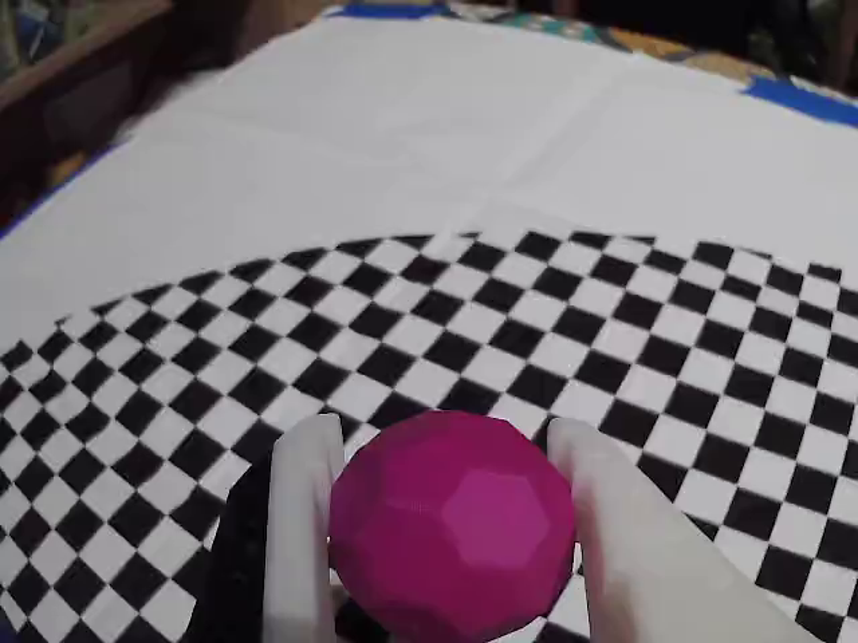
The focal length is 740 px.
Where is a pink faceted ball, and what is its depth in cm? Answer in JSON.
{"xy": [453, 523], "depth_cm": 8.9}
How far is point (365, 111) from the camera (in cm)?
48.6
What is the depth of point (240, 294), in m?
0.348
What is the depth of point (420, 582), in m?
0.088
